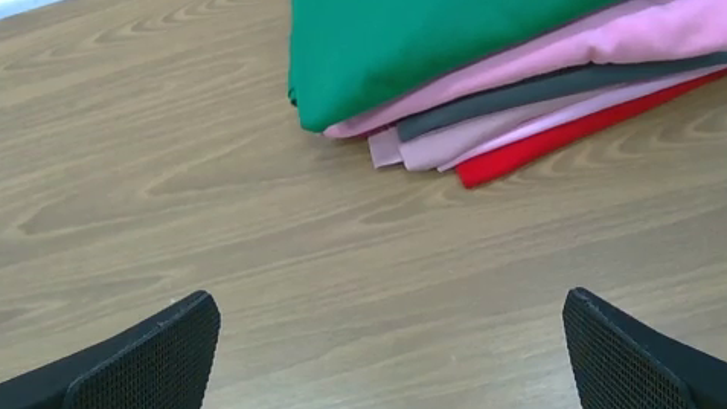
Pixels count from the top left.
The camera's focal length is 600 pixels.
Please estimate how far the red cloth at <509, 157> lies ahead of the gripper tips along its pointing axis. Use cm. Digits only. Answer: 20.2
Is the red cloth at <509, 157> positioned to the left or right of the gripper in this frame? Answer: right
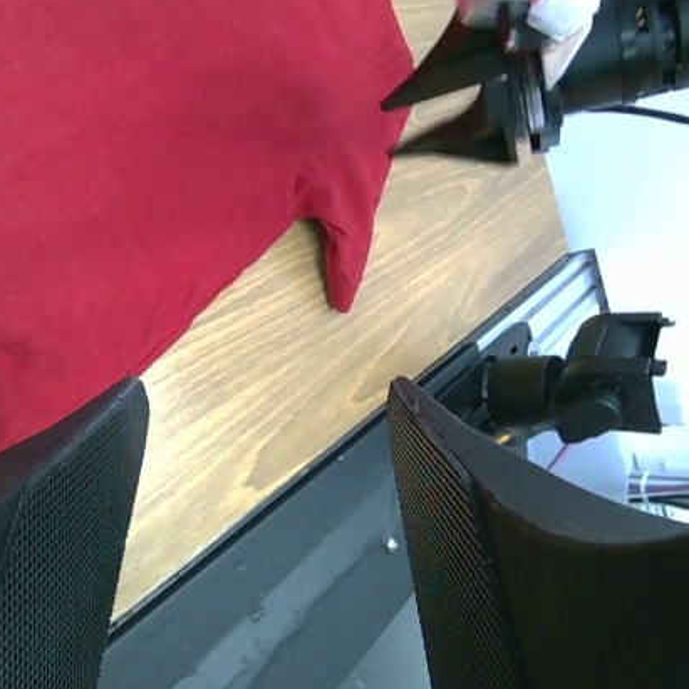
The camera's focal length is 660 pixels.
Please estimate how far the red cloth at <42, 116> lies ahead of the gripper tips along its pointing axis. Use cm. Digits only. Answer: 18.5
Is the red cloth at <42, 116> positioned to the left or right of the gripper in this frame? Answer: left
